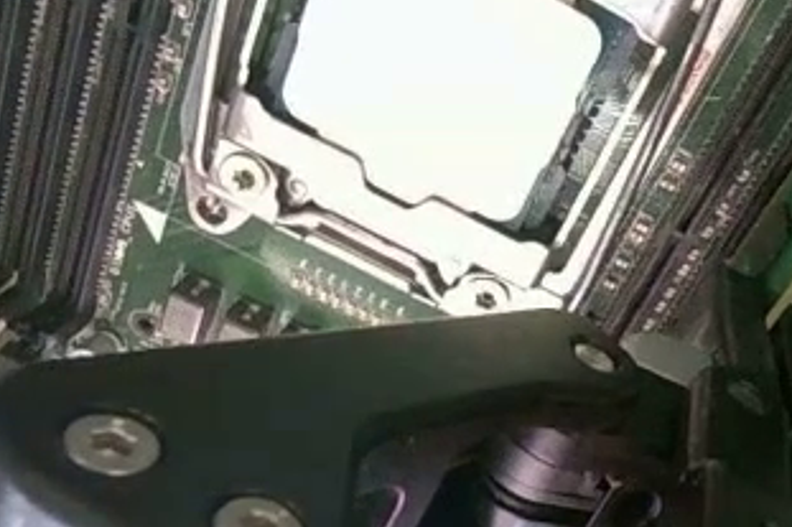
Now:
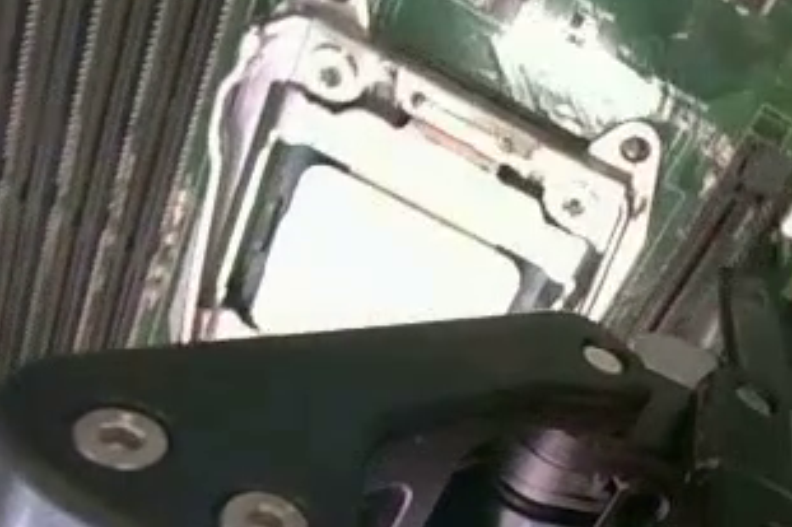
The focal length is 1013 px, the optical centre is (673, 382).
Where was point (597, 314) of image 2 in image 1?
[688, 95]
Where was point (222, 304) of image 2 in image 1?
[244, 89]
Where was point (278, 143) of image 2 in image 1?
out of view
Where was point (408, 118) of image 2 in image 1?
out of view
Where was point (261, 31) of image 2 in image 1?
out of view
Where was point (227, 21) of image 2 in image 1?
out of view
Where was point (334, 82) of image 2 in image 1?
out of view
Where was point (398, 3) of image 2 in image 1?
out of view
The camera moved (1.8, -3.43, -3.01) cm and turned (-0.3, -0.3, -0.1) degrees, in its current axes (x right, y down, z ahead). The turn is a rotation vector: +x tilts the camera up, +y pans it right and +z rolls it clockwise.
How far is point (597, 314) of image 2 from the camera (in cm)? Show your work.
In image 1: (688, 95)
Lens distortion: small
With the camera's turn undone = (688, 95) rotated by (0.3, 0.3, 0.1) degrees = (694, 89)
Disparity in y = 89 - 314 = -225 px
Pixels from centre = 89 - 382 = -293 px
Depth = (focal length * move down - pixels from centre * move ahead) / disparity = (1013 * (-3.43) - (-293) * (-3.01)) / (-225) = (-3474.59 - 881.93) / (-225) = -4356.52 / (-225) = 19.4 cm
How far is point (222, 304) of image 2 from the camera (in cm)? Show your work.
In image 1: (244, 89)
Lens distortion: small
With the camera's turn undone = (244, 89) rotated by (0.3, 0.3, 0.1) degrees = (250, 83)
Disparity in y = 83 - 304 = -221 px
Pixels from centre = 83 - 382 = -299 px
Depth = (focal length * move down - pixels from centre * move ahead) / disparity = (1013 * (-3.43) - (-299) * (-3.01)) / (-221) = (-3474.59 - 899.99) / (-221) = -4374.58 / (-221) = 19.8 cm
